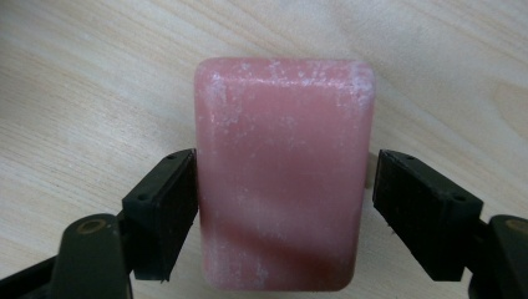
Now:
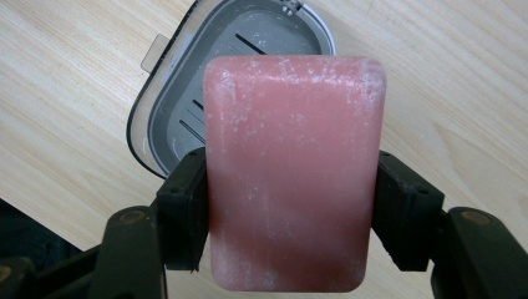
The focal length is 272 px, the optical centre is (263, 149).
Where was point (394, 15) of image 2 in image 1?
out of view
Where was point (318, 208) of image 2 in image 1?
moved
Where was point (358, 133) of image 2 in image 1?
moved
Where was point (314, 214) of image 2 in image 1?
moved
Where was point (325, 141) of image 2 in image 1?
moved
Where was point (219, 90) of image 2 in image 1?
moved
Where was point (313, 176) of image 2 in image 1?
moved
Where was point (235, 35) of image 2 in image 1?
out of view
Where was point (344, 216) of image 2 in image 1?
moved
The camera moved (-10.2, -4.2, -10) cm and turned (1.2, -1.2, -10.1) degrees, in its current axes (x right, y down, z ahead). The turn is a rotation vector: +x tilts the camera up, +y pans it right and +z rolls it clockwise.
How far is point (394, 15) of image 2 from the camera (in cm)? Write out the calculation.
In image 1: out of view, so can't triangulate
Depth ≈ 18.4 cm
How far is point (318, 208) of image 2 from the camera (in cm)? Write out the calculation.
In image 1: it moved, so can't triangulate
Depth ≈ 7.0 cm
